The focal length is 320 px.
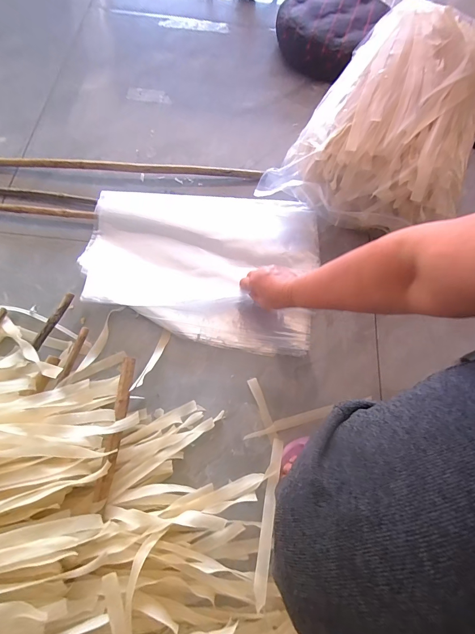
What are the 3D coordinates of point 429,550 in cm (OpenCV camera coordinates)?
(8.2, 10.0, 13.7)

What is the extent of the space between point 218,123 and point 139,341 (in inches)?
23.61

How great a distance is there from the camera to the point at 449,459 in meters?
0.161

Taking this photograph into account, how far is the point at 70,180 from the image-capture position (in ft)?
2.432

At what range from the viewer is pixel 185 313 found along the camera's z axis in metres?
0.604

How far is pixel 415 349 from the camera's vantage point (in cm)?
65.2

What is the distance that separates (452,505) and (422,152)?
1.835ft

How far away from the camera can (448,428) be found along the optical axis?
178mm

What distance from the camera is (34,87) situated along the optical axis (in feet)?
2.699

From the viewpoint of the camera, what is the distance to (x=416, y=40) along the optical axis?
0.552 metres

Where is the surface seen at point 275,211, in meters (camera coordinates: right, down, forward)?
(0.083, -0.231, 0.708)

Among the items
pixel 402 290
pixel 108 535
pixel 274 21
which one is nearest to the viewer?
pixel 402 290

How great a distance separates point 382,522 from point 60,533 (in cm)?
42.2

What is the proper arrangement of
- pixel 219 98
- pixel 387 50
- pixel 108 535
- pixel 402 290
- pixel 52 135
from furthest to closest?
pixel 219 98 > pixel 52 135 > pixel 387 50 > pixel 108 535 > pixel 402 290

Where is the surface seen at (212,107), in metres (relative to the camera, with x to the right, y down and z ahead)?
(-0.066, -0.547, 0.842)

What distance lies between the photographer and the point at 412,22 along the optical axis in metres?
0.566

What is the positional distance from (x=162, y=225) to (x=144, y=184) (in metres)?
0.155

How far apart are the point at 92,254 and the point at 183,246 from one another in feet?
0.586

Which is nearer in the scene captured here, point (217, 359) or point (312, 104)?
point (217, 359)

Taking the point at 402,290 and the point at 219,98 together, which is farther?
the point at 219,98

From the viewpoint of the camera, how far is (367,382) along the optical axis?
0.600 meters

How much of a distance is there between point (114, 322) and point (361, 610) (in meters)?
0.556

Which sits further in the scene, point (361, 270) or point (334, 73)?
point (334, 73)
